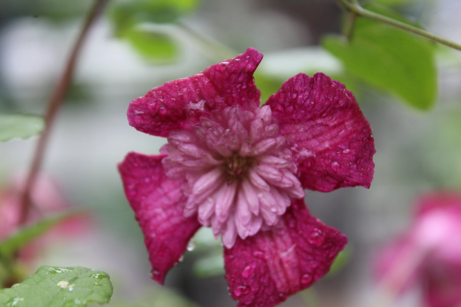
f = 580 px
What distance is there between the pink sepal at x=196, y=96 and the green leaf at x=389, y=61? 6.7 centimeters
I need to know: is the green leaf at x=389, y=61 nearer the camera than the flower center at x=234, y=170 is? Answer yes or no. no
distance camera the pink sepal at x=196, y=96 11.3 centimeters
From the camera, how far is point x=306, y=100? 11.2 centimeters
Depth order question: does point x=360, y=41 come after point x=286, y=223 going away from the camera? Answer yes or no. yes
Please tell me the depth of point x=212, y=84 as seen from the camera. 11.2 centimeters
